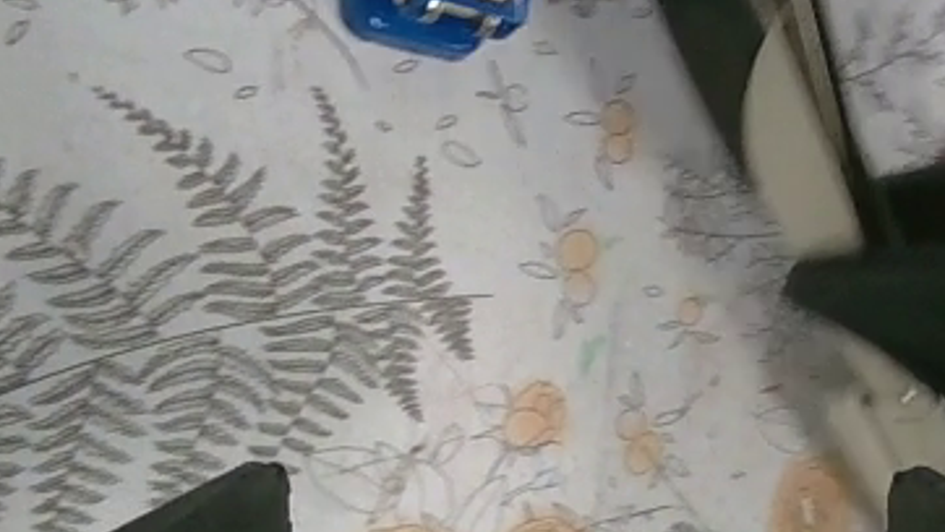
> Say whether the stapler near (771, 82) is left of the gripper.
nope
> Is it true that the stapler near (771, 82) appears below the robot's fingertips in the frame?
nope
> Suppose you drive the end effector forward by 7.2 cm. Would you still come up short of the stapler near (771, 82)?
yep
